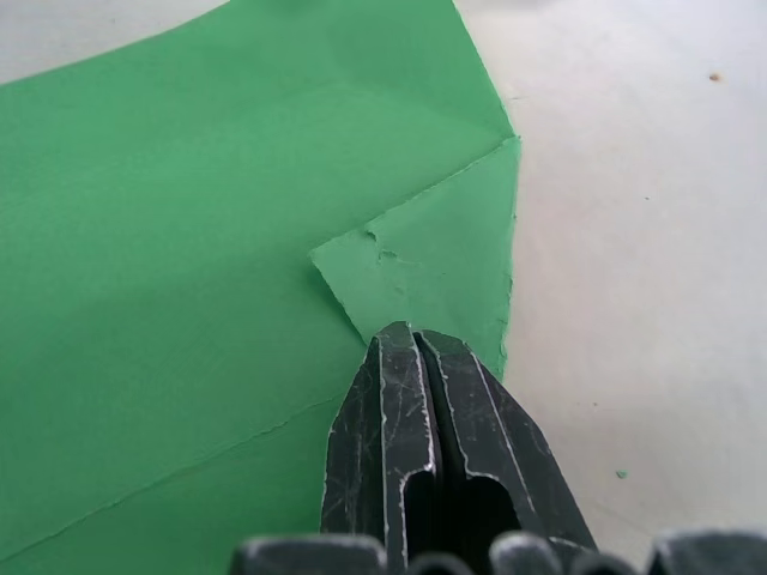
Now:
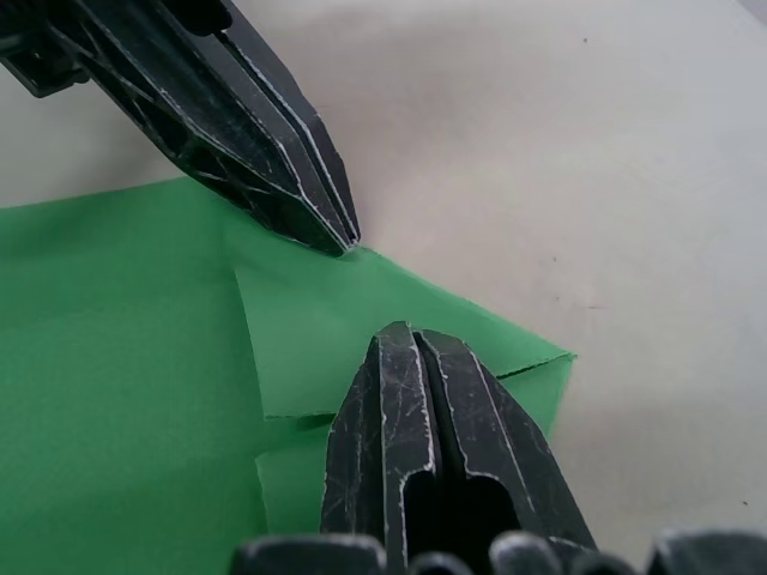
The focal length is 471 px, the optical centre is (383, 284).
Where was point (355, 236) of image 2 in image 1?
moved
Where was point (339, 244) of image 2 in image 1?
moved
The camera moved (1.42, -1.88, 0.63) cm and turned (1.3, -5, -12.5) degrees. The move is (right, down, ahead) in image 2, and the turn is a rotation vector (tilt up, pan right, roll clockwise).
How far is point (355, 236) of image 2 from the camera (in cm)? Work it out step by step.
Match in image 1: it moved, so can't triangulate
Depth by eye ~ 11.1 cm
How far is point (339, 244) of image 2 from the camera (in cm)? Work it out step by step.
Match in image 1: it moved, so can't triangulate
Depth by eye ~ 10.9 cm
